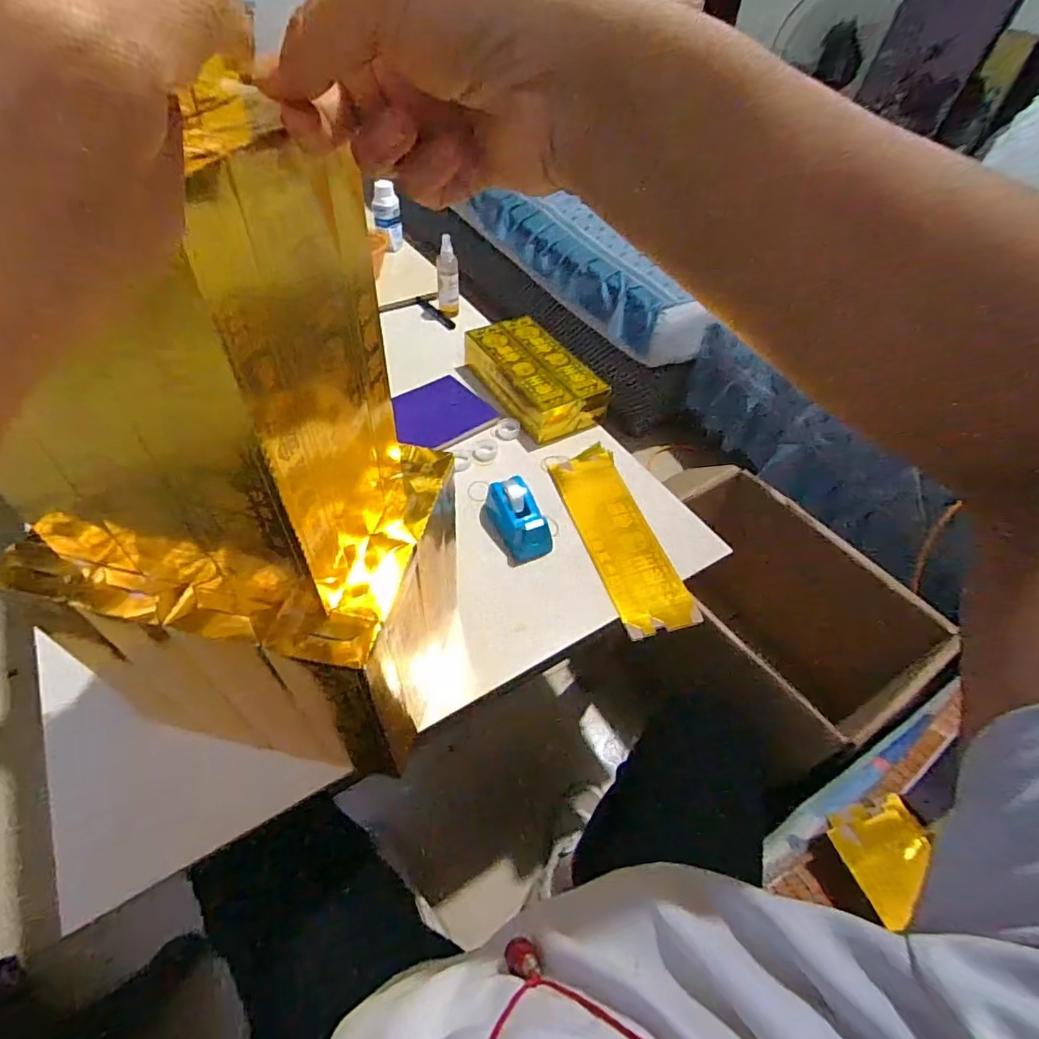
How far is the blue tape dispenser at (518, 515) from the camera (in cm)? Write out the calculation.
Edges: (495, 481), (538, 559)
True span ≈ 11.8 cm
Apparent span = sqrt((538 - 495)^2 + (559 - 481)^2) = 89 px
Focal length ≈ 540 px
Distance = focal length * true span / apparent span = 540 * 11.8 / 89 = 71.6 cm
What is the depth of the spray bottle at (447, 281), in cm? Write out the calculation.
Edges: (446, 234), (448, 318)
True span ≈ 16.6 cm
Apparent span = sqrt((448 - 446)^2 + (318 - 234)^2) = 84 px
Distance = focal length * true span / apparent span = 540 * 16.6 / 84 = 106.7 cm
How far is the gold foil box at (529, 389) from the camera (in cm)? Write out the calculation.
Edges: (482, 326), (586, 430)
True span ≈ 25.0 cm
Apparent span = sqrt((586 - 482)^2 + (430 - 326)^2) = 147 px
Distance = focal length * true span / apparent span = 540 * 25.0 / 147 = 91.8 cm
